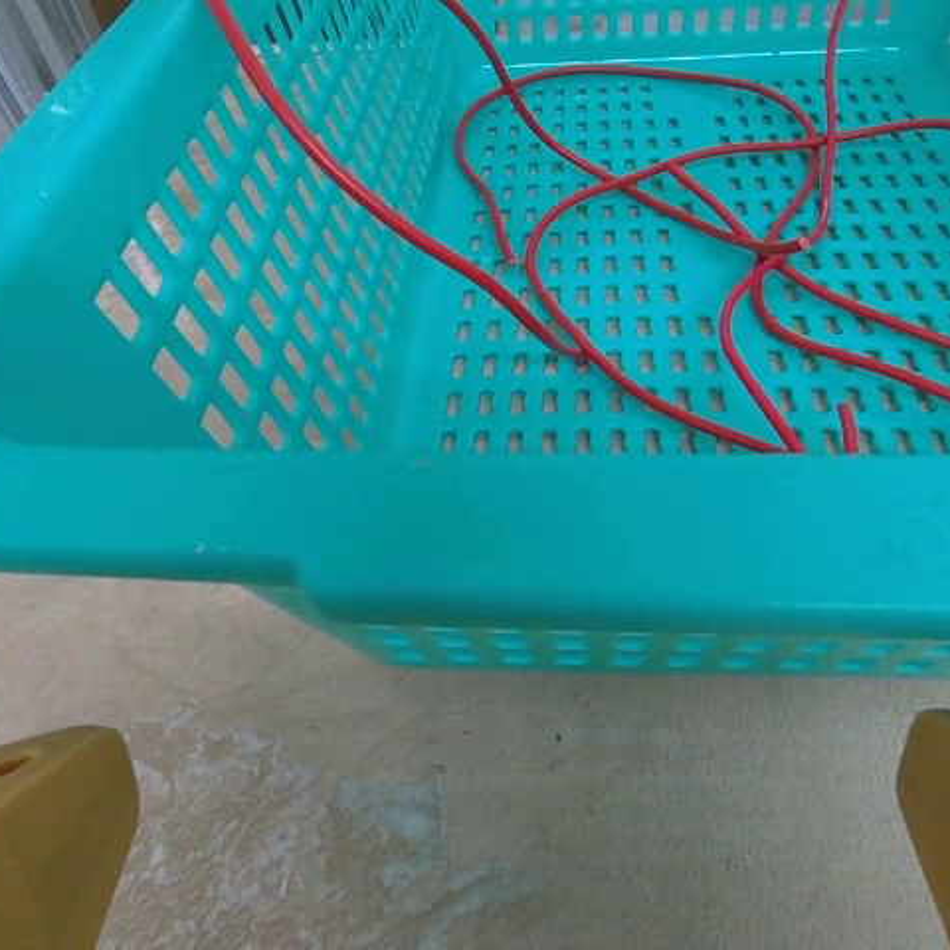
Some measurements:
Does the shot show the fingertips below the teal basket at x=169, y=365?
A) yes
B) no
A
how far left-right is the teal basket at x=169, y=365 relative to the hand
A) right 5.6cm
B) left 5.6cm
B
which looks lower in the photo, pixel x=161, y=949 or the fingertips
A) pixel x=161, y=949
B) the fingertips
A
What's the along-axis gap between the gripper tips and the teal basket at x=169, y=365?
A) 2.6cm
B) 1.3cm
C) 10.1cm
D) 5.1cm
D
